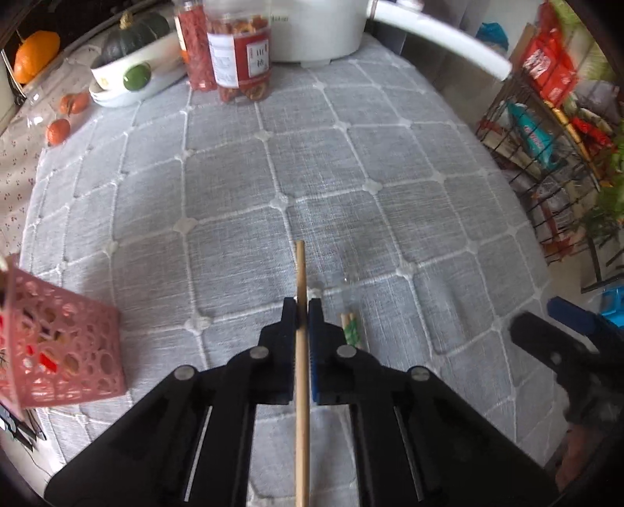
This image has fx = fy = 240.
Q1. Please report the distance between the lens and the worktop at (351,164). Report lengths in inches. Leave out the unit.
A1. 7.3

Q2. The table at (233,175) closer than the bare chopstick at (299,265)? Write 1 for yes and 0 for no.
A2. 0

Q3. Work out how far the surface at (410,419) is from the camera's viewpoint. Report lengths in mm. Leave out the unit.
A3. 48

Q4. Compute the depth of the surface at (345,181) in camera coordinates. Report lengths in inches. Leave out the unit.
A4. 7.0

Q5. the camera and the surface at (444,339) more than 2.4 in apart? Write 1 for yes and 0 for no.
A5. 1

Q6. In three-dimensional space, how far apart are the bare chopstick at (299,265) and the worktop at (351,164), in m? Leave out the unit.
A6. 0.099

